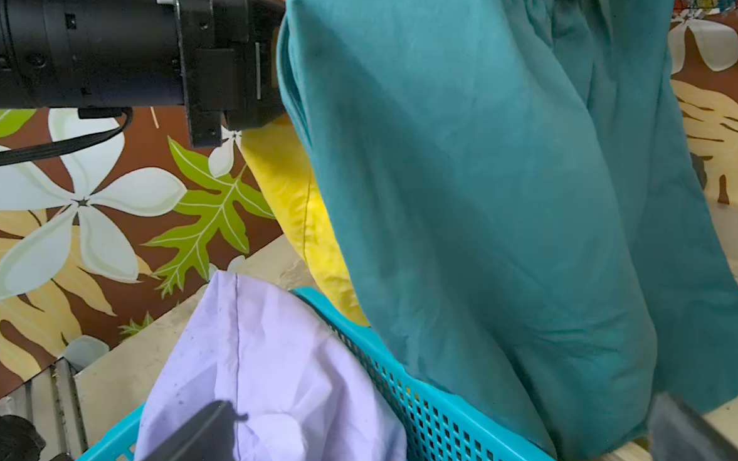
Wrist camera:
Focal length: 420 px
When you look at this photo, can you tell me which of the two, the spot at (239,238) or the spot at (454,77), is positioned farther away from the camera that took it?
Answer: The spot at (239,238).
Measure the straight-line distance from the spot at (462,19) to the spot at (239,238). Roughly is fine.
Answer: 29 in.
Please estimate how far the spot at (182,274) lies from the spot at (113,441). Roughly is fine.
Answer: 16 in.
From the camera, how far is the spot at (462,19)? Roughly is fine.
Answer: 6 in.
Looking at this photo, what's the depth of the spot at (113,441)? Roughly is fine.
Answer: 17 in.
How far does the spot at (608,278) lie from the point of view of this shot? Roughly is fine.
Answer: 8 in.
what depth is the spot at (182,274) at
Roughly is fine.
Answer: 32 in.
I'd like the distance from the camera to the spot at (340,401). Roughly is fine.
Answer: 14 in.
